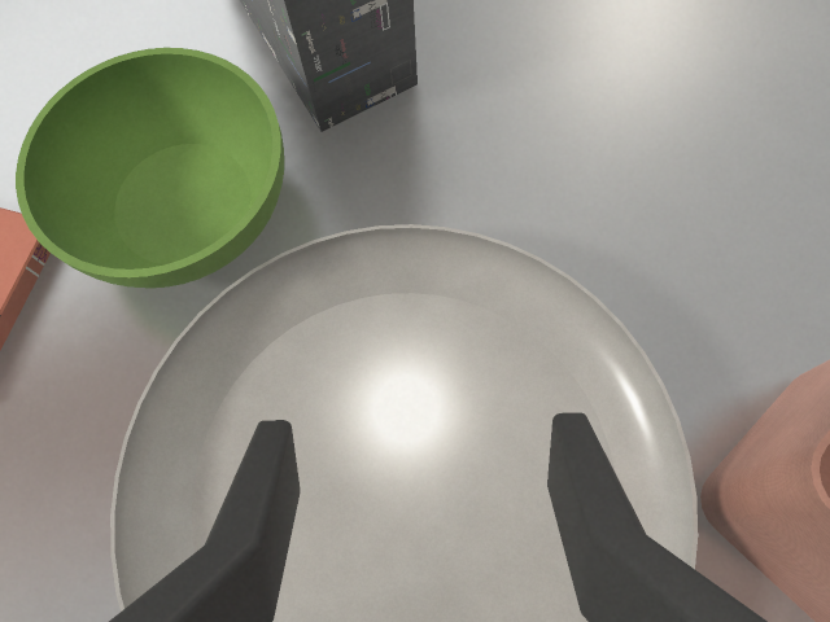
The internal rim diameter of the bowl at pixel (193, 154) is 9.3 centimeters.
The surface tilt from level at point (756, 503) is 90°.
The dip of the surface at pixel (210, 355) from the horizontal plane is 35°.
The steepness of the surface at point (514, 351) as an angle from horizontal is 0°.
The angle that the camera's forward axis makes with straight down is 20°.
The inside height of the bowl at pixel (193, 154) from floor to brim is 3.6 centimeters.
